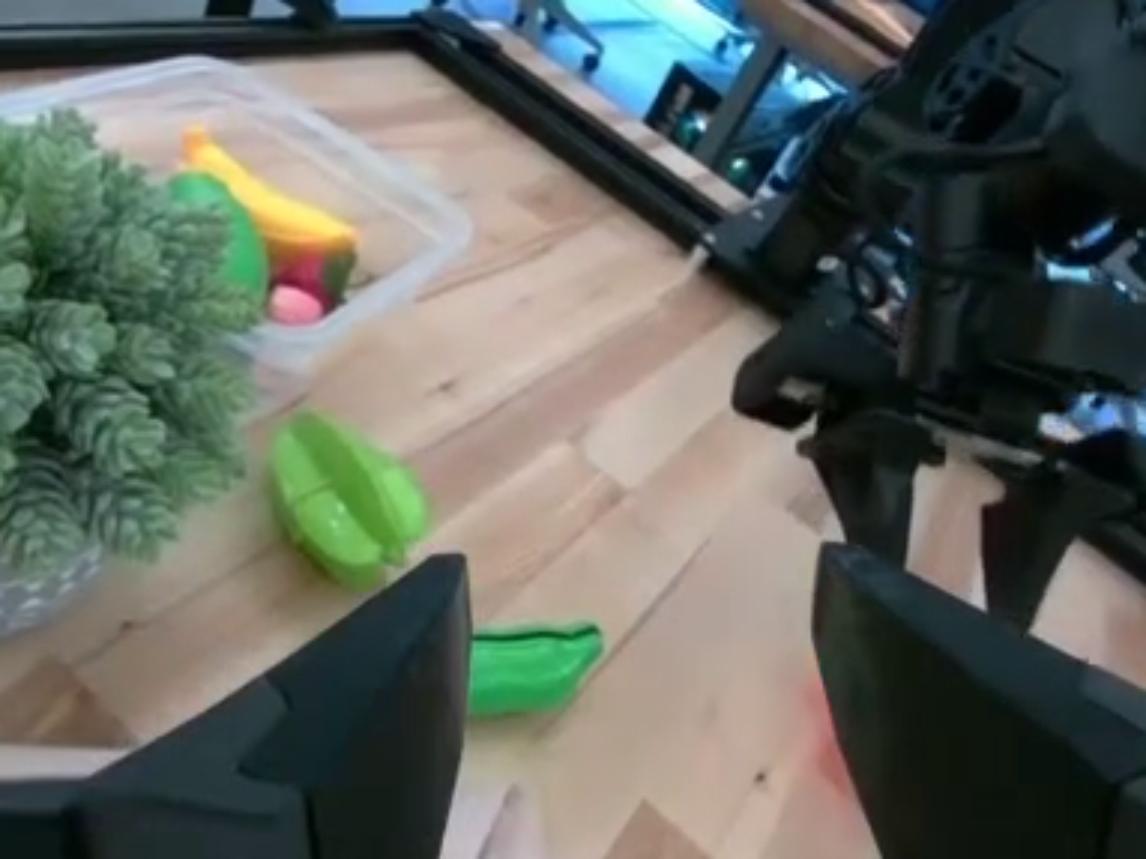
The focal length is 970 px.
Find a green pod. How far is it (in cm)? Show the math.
Pixel: (534, 662)
Edges: (534, 626), (538, 709)
Apparent size = √((538 - 534)² + (709 - 626)²) = 83 px
Actual size ≈ 2.9 cm
Distance from the camera = focal length × actual size / apparent size = 970 × 2.9 / 83 = 33.9 cm
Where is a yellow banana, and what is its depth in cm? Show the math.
Pixel: (294, 228)
Edges: (184, 153), (331, 251)
Apparent size = √((331 - 184)² + (251 - 153)²) = 177 px
Actual size ≈ 8.6 cm
Distance from the camera = focal length × actual size / apparent size = 970 × 8.6 / 177 = 47.1 cm
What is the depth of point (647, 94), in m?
3.677
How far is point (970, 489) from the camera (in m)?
0.656
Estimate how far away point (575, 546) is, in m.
0.442
